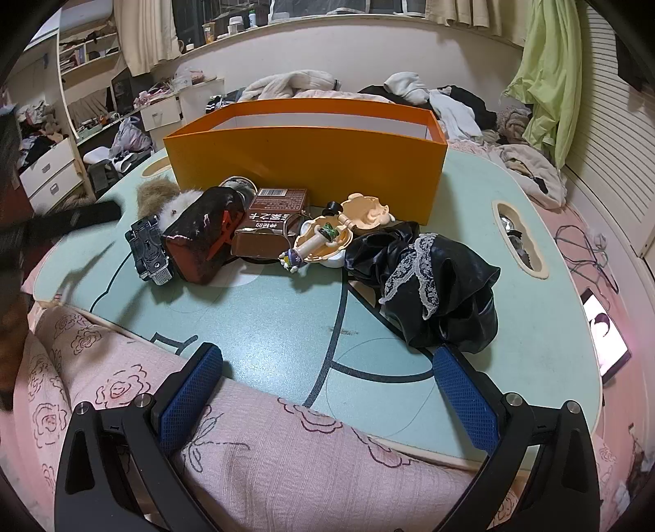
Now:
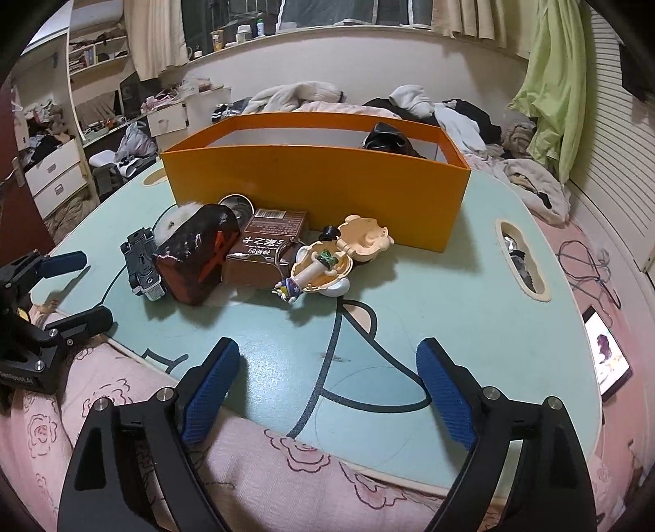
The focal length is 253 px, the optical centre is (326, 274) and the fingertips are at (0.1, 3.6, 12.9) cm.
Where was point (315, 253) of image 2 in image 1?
[318, 226]
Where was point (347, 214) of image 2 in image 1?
[349, 192]
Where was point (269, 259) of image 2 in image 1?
[276, 231]
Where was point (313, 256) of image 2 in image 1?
[316, 229]
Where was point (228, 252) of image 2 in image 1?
[235, 229]
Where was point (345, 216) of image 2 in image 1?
[348, 194]
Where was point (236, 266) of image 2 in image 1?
[245, 239]
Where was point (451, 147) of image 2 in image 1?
[436, 127]
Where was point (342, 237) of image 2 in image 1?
[344, 213]
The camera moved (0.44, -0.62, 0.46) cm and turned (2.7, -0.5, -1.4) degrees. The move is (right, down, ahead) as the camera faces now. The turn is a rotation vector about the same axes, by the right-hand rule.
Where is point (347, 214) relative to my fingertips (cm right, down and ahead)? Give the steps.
In image 1: (349, 192)
Lens distortion: small
With the camera's turn undone = (349, 192) rotated by (-2.7, 0.5, 1.4) degrees = (353, 206)
Shift in y = 206 − 214 = -8 px, too small to triangulate
Depth by eye ≈ 16.8 cm
Right of the camera = (x − centre x) × depth / focal length = (347 − 326) × 16.8 / 253 = 1.4 cm
Down from the camera = (y − centre y) × depth / focal length = (214 − 274) × 16.8 / 253 = -4.0 cm
From the fingertips = (right, down, depth) − fingertips = (1.4, -4.0, 16.8) − (0.1, 3.6, 12.9) = (1.3, -7.6, 3.9) cm
Would closing now pinch that exact spot? no
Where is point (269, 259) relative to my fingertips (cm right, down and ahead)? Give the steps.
In image 1: (276, 231)
Lens distortion: too large to triangulate
Depth by eye ≈ 13.5 cm
Right of the camera = (x − centre x) × depth / focal length = (269 − 326) × 13.5 / 253 = -3.0 cm
Down from the camera = (y − centre y) × depth / focal length = (259 − 274) × 13.5 / 253 = -0.8 cm
From the fingertips = (right, down, depth) − fingertips = (-3.0, -0.8, 13.5) − (0.1, 3.6, 12.9) = (-3.1, -4.4, 0.6) cm
Would closing now pinch that exact spot? no
